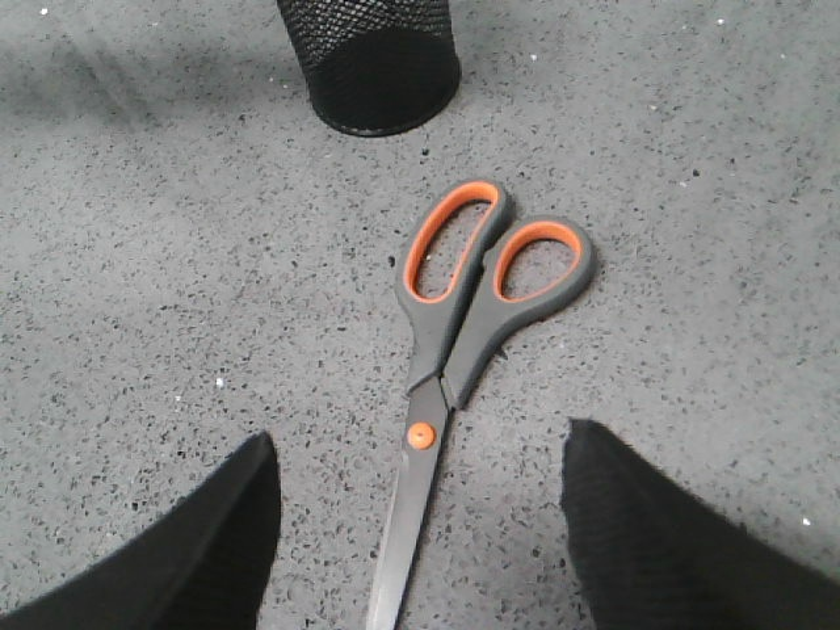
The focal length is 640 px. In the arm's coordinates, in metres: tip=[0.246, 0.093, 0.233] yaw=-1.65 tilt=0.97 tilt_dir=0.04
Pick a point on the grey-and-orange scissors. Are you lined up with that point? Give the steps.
Grey-and-orange scissors: at (461, 340)
Going straight down, the gripper lands at: (496, 593)
Offset right in the picture ≈ -0.004 m
Offset up in the picture ≈ 0.088 m
Picture right, in the arm's axes = (cos(yaw), sin(yaw)) = (cos(-1.65), sin(-1.65)) = (-0.079, -0.997)
Picture up, in the arm's axes = (-sin(yaw), cos(yaw)) = (0.997, -0.079)
Move = offset right * picture right + offset up * picture up = -0.004 * (-0.079, -0.997) + 0.088 * (0.997, -0.079) = (0.088, -0.003) m
Goal = tip + move = (0.246, 0.093) + (0.088, -0.003) = (0.334, 0.090) m
Distance to move = sqrt(0.088^2 + (-0.003)^2) = 0.088 m
Lined up (within 0.02 m)? 0.088 >= 0.02, so no
